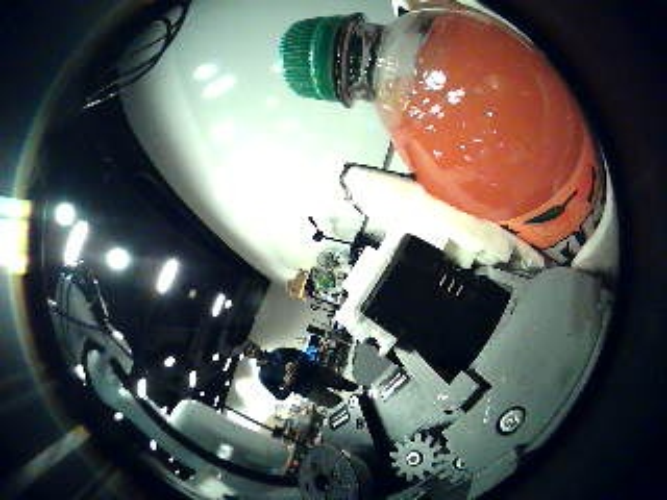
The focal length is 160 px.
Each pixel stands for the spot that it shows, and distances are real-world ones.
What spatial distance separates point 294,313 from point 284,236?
13.575 feet

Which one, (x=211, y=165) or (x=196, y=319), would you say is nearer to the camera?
(x=211, y=165)

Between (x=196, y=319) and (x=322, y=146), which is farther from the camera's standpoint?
(x=196, y=319)

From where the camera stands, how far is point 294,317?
204.37 inches

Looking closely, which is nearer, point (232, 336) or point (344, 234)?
point (344, 234)

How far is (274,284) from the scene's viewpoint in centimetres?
576.7

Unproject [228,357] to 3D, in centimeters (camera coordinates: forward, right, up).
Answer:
(354.1, -302.6, -318.1)

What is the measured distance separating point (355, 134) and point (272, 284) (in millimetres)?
5959

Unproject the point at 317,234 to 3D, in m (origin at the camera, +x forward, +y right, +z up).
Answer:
(1.413, -0.139, 0.106)

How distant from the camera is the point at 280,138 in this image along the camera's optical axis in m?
0.803

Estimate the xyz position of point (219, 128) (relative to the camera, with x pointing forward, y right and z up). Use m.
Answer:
(0.801, -0.782, 0.814)

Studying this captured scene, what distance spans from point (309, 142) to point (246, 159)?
1.845 feet

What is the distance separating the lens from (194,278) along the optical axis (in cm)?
282.9

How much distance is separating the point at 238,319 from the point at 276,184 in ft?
15.934

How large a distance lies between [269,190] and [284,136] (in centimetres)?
56.9

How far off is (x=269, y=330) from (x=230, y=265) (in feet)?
8.646

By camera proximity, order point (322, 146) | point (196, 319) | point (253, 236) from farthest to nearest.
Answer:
point (196, 319)
point (253, 236)
point (322, 146)

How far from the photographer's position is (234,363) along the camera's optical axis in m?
3.940

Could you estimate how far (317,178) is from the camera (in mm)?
1000

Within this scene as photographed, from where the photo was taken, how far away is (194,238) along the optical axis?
9.157 ft

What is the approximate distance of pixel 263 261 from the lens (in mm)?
3655

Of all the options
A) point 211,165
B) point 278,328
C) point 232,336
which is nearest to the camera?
point 211,165

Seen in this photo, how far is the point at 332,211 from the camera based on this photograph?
49.32 inches
